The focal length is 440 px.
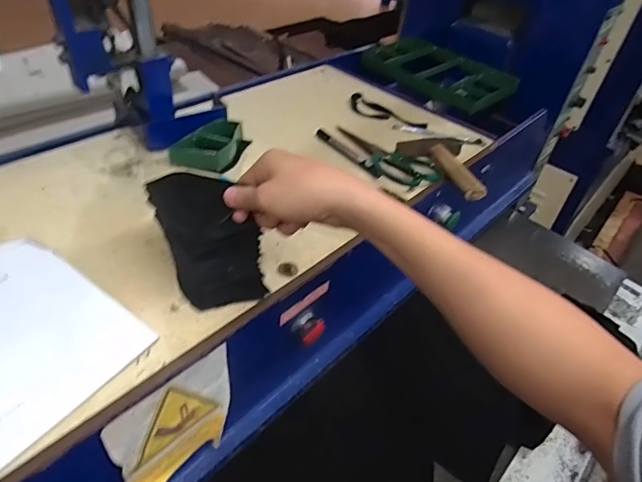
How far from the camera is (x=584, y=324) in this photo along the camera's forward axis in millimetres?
335

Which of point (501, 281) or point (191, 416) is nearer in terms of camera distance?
point (501, 281)

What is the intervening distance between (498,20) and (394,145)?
58.3 centimetres

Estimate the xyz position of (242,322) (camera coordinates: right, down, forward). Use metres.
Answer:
(-0.079, 0.082, 0.448)

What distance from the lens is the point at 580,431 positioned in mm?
332

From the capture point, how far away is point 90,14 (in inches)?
21.29

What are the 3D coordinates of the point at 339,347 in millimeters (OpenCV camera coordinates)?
(28, 161, 670)

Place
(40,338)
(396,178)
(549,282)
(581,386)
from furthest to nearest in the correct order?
(549,282), (396,178), (40,338), (581,386)

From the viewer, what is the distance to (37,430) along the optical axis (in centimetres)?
35.8

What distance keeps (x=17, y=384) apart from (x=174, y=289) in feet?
0.522

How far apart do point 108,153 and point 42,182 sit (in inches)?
3.93

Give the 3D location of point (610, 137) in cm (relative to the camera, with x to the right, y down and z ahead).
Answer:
(100.3, -35.9, 153.9)

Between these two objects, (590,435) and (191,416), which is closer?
(590,435)

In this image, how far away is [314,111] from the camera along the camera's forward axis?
0.813 m

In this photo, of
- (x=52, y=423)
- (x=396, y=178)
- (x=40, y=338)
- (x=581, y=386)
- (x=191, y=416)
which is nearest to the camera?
(x=581, y=386)

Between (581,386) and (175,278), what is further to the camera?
(175,278)

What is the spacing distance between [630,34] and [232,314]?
4.802 ft

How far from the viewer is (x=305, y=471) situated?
680 millimetres

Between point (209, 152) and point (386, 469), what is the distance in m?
0.540

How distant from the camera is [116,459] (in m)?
0.401

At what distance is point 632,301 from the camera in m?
0.991

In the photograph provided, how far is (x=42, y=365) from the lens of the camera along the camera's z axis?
1.295 feet

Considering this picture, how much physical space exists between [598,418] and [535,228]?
2.831ft
